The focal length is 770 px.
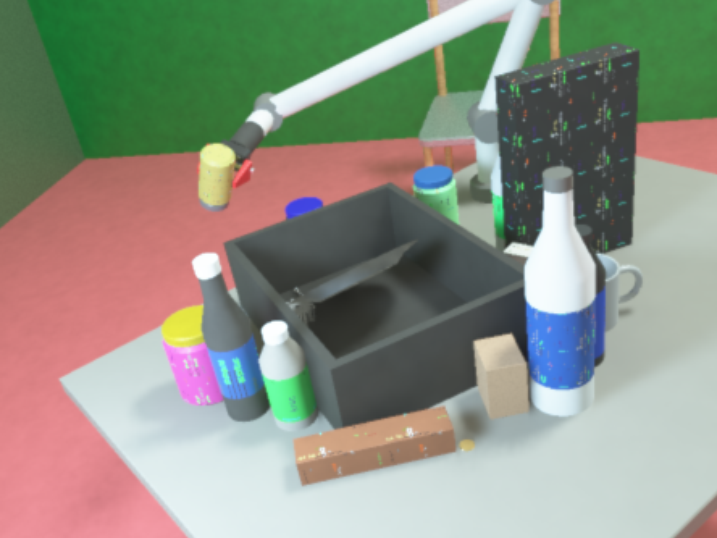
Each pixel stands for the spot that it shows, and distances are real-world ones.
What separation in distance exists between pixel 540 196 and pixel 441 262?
17.7 centimetres

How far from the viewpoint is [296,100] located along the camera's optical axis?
4.960 feet

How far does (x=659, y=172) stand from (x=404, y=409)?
2.547 ft

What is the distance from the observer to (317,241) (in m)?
1.264

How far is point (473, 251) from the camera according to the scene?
3.577 feet

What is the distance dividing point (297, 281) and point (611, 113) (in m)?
0.543

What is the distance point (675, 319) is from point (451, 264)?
12.63 inches

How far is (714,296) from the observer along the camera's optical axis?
1.090 meters

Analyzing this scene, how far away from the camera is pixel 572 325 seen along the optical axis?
0.864 m

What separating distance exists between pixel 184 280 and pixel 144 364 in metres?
1.709

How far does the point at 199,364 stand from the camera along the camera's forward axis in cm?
101.1

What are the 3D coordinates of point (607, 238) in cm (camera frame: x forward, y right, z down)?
(121.8, 38.9, -4.7)

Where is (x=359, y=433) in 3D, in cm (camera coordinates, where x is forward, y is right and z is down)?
(90.3, 0.1, 19.4)

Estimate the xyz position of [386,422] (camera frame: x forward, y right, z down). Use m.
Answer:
(0.913, 0.033, 0.182)

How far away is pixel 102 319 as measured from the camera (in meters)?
2.690

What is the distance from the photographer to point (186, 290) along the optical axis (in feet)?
9.104

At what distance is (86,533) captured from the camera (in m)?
1.827
